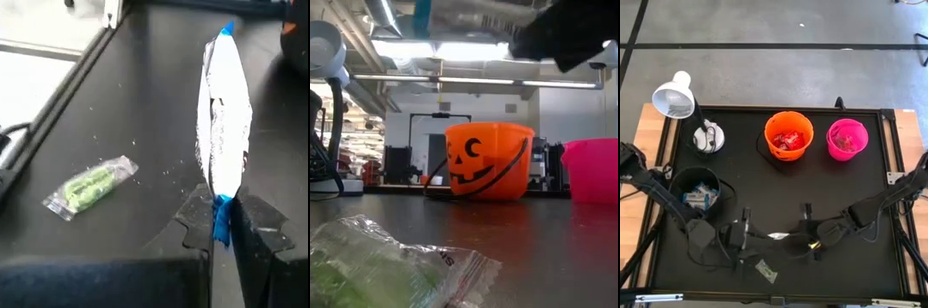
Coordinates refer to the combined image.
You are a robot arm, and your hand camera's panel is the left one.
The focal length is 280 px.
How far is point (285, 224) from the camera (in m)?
0.072
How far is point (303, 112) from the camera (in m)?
0.324
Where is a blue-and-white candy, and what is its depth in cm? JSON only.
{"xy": [222, 141], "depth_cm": 9.8}
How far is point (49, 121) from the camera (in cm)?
29.3
